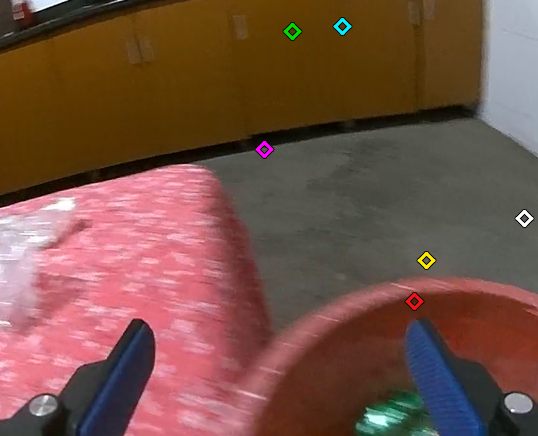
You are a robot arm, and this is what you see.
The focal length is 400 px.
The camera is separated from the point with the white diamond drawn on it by 1.08 m.
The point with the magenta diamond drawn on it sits 1.72 m from the camera.
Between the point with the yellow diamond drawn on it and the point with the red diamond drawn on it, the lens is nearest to the point with the red diamond drawn on it.
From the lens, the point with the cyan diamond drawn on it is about 1.47 m away.
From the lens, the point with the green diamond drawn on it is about 1.46 m away.
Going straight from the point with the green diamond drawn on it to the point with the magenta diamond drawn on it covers 0.53 m.
